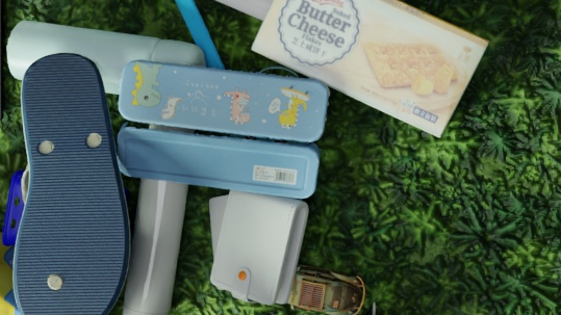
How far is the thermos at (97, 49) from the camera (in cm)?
102.0
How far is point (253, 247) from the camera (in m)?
0.996
